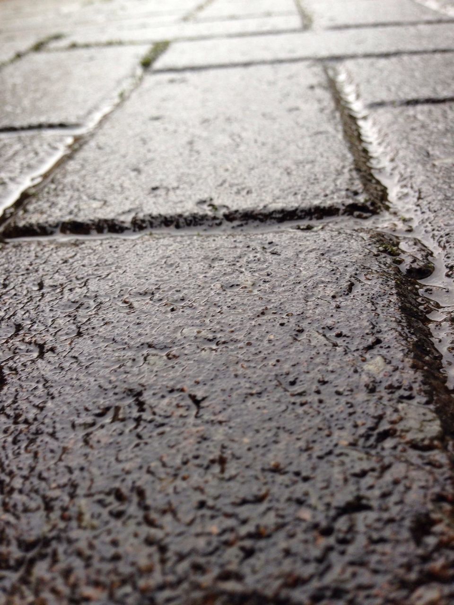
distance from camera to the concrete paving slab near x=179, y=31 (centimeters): 61.4
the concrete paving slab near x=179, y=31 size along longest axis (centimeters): 20.0
